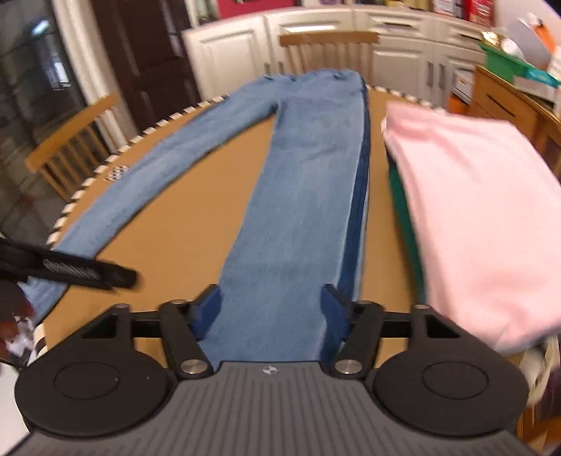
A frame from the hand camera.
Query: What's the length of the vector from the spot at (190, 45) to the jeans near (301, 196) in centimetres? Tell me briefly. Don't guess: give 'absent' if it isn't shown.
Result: About 128.7 centimeters, straight-line.
